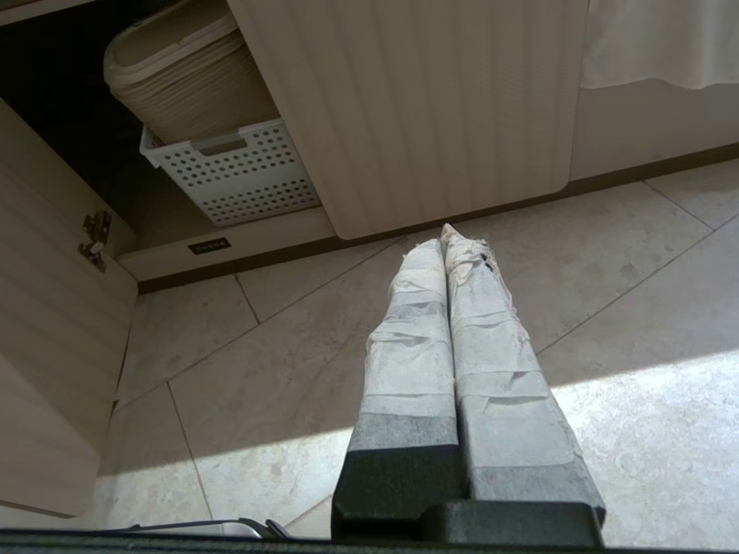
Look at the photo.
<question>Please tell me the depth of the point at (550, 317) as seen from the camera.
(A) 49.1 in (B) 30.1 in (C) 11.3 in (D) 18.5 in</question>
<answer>B</answer>
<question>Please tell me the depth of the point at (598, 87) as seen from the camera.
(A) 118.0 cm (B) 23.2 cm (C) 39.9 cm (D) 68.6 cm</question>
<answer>D</answer>
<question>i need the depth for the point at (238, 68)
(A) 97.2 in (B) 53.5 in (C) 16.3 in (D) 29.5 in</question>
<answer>D</answer>
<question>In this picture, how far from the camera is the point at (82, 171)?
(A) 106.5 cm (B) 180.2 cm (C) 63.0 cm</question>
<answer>A</answer>
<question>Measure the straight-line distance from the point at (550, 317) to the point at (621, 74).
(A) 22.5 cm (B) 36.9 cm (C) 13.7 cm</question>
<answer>B</answer>
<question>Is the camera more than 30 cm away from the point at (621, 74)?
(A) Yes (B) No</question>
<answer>A</answer>
